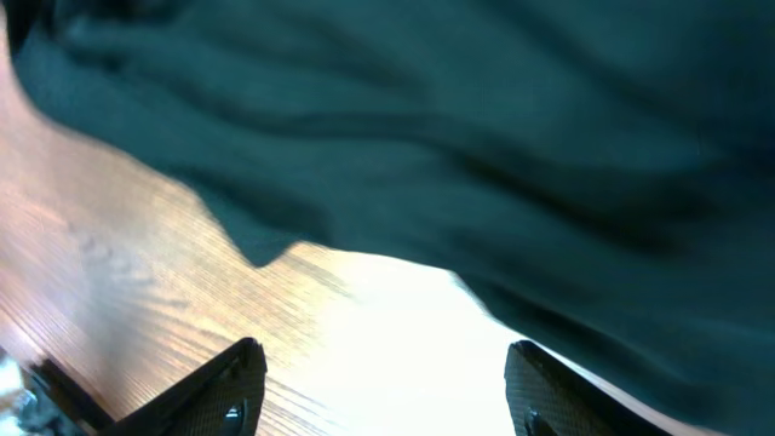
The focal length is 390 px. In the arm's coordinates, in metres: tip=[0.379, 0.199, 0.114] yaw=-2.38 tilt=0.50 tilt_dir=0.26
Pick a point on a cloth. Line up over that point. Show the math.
Cloth: at (517, 143)
Where the gripper would land: (482, 250)
Gap right in the image ≈ 0.012 m
Gap up in the image ≈ 0.051 m
Image right, in the arm's axes = (cos(yaw), sin(yaw)) = (cos(-2.38), sin(-2.38)) = (-0.724, -0.690)
Image up, in the arm's axes = (-sin(yaw), cos(yaw)) = (0.690, -0.724)
Move = gap right × image right + gap up × image up = 0.012 × (-0.724, -0.690) + 0.051 × (0.690, -0.724) = (0.027, -0.045) m
Goal = tip + move = (0.379, 0.199) + (0.027, -0.045) = (0.406, 0.154) m
Distance to move = √(0.027² + (-0.045)²) = 0.052 m
Lined up before the move (within 0.02 m)? 0.052 ≥ 0.02, so no
